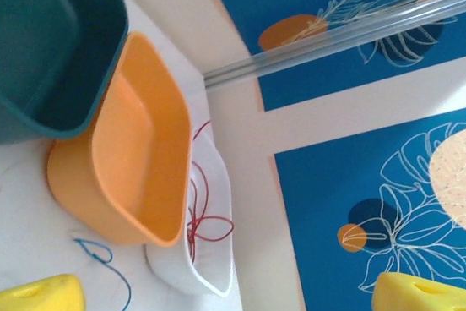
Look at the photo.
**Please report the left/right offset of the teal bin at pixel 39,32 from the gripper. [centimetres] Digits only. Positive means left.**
+18.5

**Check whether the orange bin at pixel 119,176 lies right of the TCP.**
no

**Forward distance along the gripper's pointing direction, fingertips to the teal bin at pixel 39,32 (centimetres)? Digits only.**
28.0

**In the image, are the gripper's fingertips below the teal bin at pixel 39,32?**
yes

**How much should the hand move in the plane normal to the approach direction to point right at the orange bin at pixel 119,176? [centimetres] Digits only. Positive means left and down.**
[+12.7, +11.0]

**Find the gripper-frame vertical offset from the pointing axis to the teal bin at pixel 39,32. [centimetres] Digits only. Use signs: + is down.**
-5.1

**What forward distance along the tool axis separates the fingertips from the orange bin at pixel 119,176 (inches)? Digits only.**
11.1

